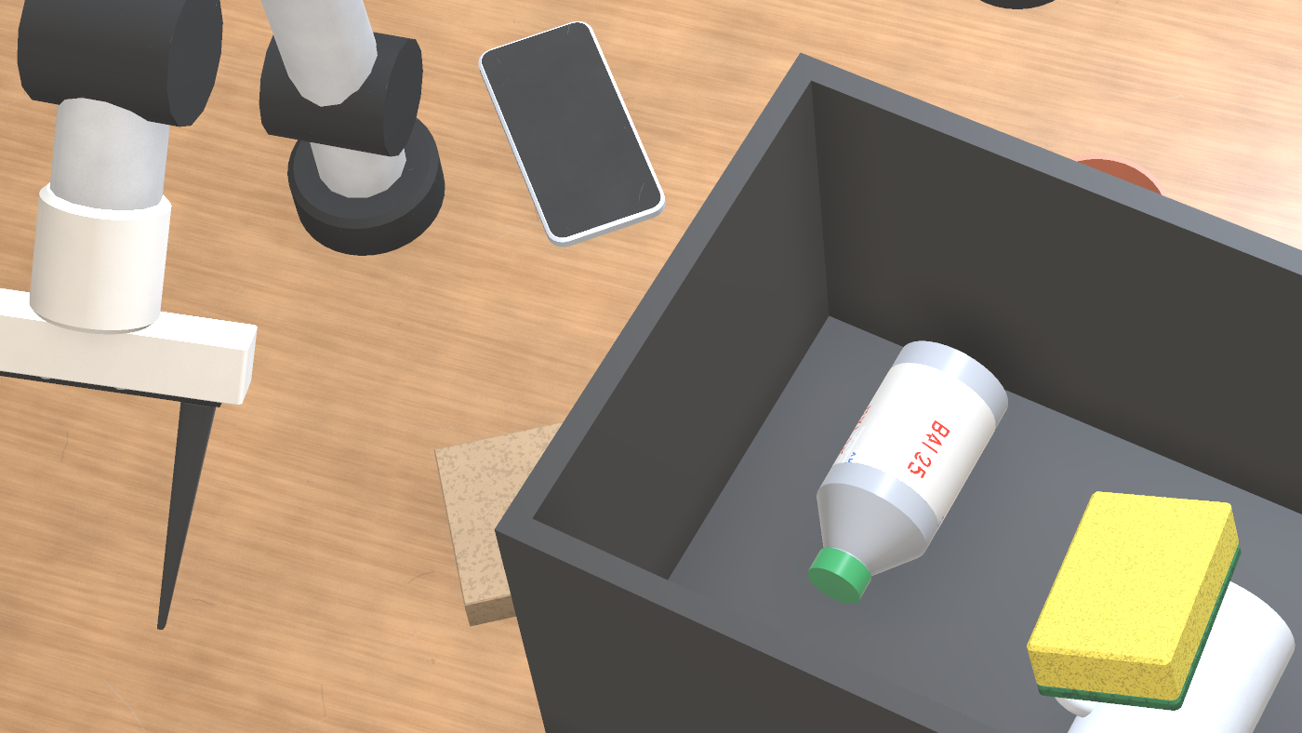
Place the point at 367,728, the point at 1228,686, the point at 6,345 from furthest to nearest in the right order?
the point at 367,728 > the point at 1228,686 > the point at 6,345

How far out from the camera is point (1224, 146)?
1949 millimetres

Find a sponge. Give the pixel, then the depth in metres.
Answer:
(1135,600), 1.655 metres

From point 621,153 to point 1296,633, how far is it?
0.467 m

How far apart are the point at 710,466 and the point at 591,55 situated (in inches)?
11.90

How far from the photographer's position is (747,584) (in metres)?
1.827

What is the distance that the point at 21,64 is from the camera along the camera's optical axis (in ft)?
5.010

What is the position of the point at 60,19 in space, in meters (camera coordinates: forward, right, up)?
(1.518, -0.255, 0.150)

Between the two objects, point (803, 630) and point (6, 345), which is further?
point (803, 630)

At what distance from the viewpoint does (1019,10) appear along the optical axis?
2.010 m

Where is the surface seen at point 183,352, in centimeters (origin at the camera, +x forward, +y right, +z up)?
(157.2, -20.9, 0.6)

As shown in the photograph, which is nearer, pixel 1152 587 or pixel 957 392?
pixel 1152 587

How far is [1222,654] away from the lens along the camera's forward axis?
66.92 inches

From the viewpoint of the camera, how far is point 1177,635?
5.352 feet

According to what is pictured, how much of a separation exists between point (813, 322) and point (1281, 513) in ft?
0.879

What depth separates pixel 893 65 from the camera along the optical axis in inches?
78.61

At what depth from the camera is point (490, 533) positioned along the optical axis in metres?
1.831

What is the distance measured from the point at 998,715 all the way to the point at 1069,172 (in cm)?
28.6
